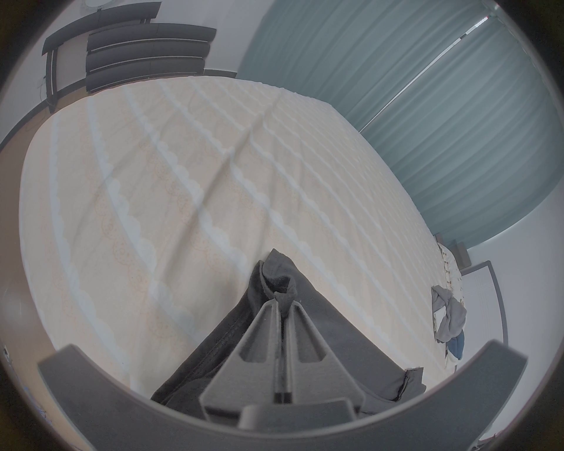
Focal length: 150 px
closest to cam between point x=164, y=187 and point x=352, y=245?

Point x=164, y=187.

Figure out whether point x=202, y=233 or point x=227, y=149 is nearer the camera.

Point x=202, y=233.

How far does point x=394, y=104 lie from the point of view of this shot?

About 86 centimetres.

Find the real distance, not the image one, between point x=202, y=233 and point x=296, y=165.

About 22 centimetres.

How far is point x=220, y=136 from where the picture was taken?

About 22 centimetres.

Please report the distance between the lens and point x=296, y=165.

About 28 centimetres.

